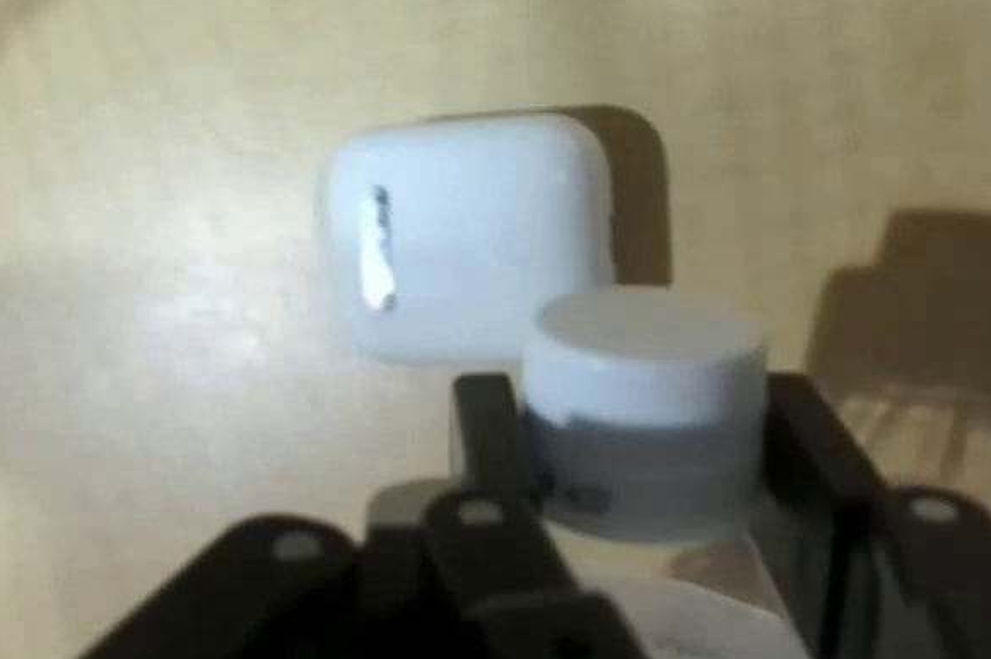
The white cap or the small white case, which one's closer?
the white cap
How wide is the white cap from the gripper's point of view?
1.2 in
What's the length of the vector from the small white case at (467, 241) to the white cap at (645, 379)?
2.8 in
